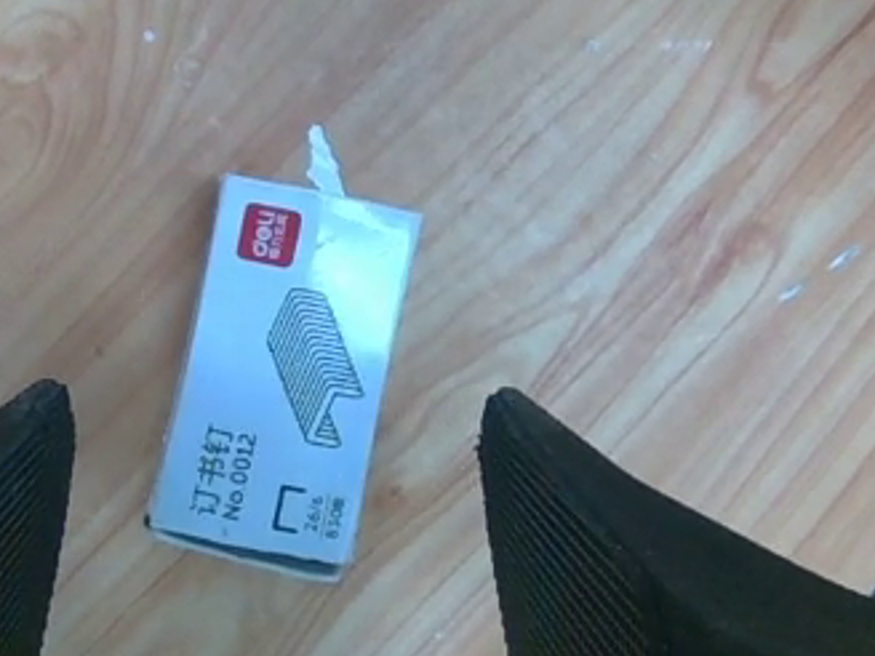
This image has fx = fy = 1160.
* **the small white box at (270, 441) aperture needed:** 28 millimetres
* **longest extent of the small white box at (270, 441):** 56 millimetres
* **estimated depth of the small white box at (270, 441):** 170 millimetres
